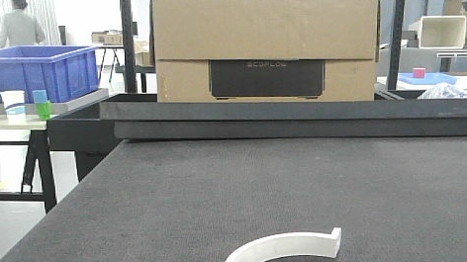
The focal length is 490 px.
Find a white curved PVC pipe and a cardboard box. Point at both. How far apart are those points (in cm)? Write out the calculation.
White curved PVC pipe: at (289, 244), depth ≈ 51.4 cm
Cardboard box: at (236, 48), depth ≈ 101.8 cm
Difference in the image plane ≈ 36.3 cm
Depth difference = 101.8 − 51.4 = 50.4 cm
Distance = √(difference in the image plane² + depth difference²) = √(36.3² + 50.4²) = 62.1 cm
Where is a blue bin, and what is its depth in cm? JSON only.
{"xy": [58, 69], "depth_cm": 163.9}
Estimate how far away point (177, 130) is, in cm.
104.6
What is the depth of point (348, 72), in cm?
103.5
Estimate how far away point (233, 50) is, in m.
1.019
